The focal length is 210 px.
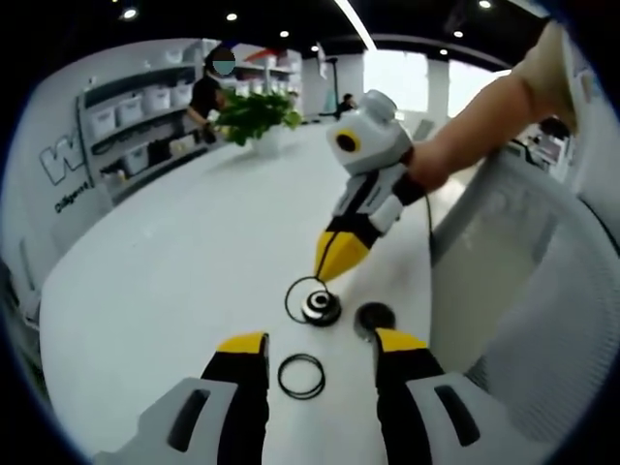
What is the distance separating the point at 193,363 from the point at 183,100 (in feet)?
7.969

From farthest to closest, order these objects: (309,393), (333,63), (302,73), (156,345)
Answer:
(302,73) > (333,63) > (156,345) > (309,393)

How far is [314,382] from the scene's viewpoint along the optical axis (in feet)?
0.520

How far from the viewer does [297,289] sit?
25.1cm

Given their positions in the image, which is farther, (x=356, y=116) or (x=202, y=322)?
(x=202, y=322)

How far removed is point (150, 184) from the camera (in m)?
0.773

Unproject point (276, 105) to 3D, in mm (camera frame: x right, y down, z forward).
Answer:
(-156, -507, 655)

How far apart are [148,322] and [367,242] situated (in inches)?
12.01

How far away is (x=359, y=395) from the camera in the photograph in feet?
0.472

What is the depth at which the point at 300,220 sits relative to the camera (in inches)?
14.74

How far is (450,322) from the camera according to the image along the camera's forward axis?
8.43 inches

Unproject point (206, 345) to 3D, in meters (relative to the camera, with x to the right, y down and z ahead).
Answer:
(-0.125, 0.121, 0.186)

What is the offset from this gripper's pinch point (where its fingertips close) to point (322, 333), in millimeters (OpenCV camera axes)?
(1, 41, 85)

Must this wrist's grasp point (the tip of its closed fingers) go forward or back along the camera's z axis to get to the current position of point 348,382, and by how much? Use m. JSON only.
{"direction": "forward", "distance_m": 0.041}

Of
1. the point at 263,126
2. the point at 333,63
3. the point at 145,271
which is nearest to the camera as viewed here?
the point at 145,271

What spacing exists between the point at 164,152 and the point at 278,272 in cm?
231.6

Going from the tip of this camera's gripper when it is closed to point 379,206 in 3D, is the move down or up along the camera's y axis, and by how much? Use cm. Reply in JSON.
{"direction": "up", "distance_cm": 8.5}

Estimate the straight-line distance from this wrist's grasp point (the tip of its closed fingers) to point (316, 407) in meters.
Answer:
0.094

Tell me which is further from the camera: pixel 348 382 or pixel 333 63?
pixel 333 63

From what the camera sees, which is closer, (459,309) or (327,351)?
(327,351)

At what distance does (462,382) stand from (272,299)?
0.724 feet

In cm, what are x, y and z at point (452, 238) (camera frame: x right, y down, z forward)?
(21.6, 0.0, 27.9)

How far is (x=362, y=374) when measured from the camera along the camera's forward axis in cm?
16.1

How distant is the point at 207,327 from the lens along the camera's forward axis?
0.671 ft

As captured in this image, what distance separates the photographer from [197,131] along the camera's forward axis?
7.043 feet

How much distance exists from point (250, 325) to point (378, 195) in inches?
7.58

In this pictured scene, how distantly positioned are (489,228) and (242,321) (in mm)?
341
